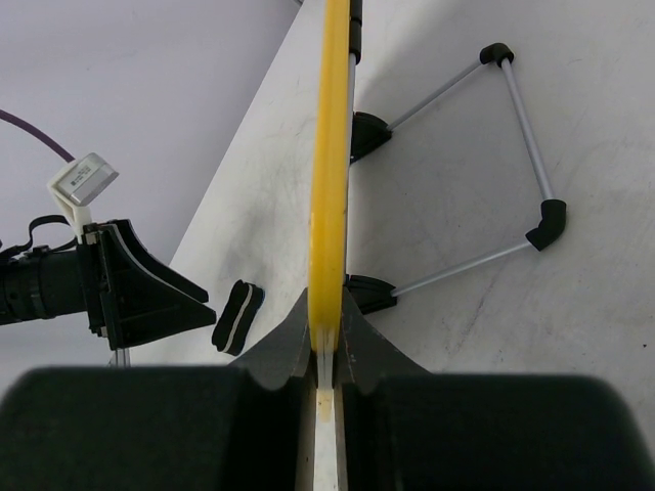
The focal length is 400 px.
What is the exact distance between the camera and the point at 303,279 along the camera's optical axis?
35.3 cm

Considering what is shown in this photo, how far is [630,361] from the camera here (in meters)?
0.15

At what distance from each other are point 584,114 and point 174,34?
2.174 feet

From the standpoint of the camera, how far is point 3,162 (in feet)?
1.97

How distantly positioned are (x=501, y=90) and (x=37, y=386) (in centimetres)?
28.1

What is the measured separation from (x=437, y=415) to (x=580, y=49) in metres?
0.26

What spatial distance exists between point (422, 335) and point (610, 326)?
0.308 ft

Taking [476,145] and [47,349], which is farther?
[47,349]

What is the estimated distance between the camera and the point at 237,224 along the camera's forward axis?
530 millimetres

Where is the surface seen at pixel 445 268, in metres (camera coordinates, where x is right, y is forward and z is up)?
(0.069, 0.234, -0.010)

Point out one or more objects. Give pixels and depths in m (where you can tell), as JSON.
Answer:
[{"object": "eraser", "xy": [237, 316], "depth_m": 0.390}, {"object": "wire stand", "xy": [529, 133]}]

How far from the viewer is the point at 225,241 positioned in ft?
1.77

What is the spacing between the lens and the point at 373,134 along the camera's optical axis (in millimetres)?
327

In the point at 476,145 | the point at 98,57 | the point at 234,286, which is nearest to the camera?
the point at 476,145

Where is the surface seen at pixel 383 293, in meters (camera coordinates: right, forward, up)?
(0.034, 0.252, -0.026)

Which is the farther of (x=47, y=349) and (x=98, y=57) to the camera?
(x=47, y=349)

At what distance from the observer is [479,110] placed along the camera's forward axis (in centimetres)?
26.1

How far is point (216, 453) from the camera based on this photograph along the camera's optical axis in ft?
0.10
